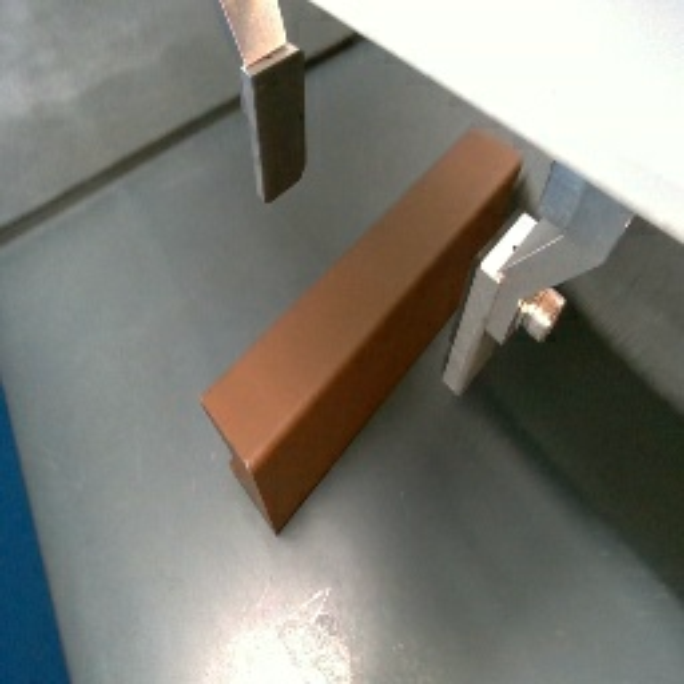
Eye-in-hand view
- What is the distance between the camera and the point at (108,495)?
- Roughly 17.1 cm from the viewpoint.
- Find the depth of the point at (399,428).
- It's roughly 17.7 cm from the lens.
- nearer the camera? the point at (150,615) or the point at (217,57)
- The point at (150,615) is nearer the lens.
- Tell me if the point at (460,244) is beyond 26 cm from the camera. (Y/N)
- N.
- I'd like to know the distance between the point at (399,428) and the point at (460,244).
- Roughly 6.2 cm in a straight line.
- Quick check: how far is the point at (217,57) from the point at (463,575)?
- I get 27.3 cm.
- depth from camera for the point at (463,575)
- It's 15.0 cm away.
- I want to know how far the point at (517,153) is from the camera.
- Roughly 18.0 cm.
